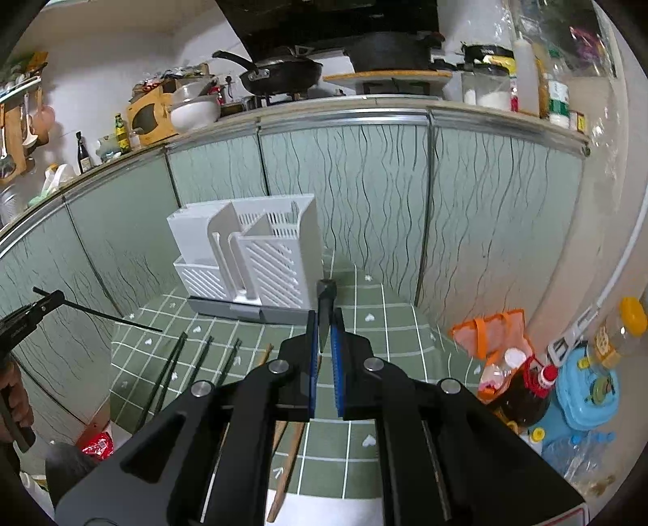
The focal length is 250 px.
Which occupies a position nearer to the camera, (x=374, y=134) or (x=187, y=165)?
(x=374, y=134)

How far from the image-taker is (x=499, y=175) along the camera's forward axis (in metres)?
0.44

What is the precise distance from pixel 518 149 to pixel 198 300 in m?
0.73

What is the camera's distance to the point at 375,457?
0.20m

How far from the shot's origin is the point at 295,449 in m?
0.22

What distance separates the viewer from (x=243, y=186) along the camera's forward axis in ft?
2.40

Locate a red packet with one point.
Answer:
(97,445)

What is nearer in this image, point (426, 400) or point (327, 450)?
point (426, 400)

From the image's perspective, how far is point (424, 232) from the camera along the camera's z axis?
59.7cm

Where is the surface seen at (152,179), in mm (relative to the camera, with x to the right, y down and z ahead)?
(-633, -295, 740)

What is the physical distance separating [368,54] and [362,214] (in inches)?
20.98

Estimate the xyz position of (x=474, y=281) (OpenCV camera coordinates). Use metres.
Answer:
(0.432, 0.063, 0.605)

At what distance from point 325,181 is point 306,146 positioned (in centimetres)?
10.7

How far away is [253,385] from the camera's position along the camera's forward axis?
0.07 meters

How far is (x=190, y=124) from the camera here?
26.37 inches

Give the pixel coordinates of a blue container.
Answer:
[583,389]

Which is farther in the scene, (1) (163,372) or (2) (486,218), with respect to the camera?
(2) (486,218)

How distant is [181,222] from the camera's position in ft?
1.13

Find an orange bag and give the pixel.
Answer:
[494, 336]

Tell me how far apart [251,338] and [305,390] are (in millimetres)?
326
